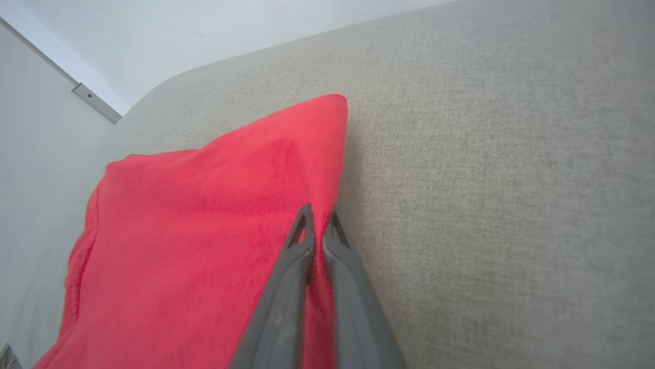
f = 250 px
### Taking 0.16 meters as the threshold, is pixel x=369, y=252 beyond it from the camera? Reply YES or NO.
NO

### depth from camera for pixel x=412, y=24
around 0.221 meters

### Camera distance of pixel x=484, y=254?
around 0.098 meters

